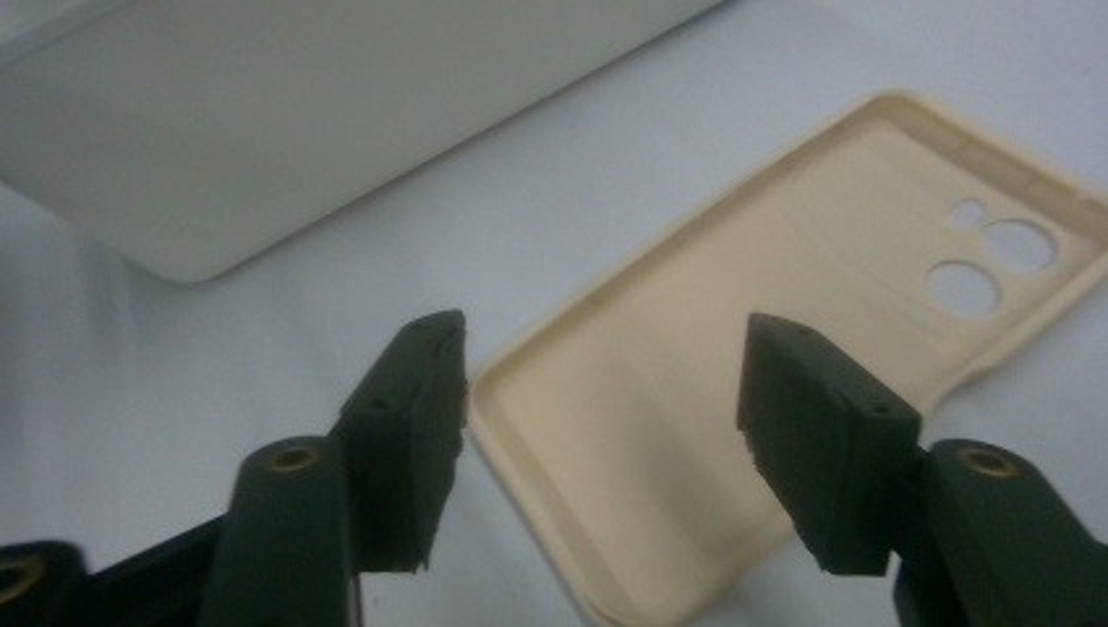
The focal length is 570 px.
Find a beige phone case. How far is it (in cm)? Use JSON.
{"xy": [832, 241], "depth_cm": 16.7}
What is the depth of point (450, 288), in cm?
18.7
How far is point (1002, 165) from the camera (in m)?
0.166
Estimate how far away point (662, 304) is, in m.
0.169
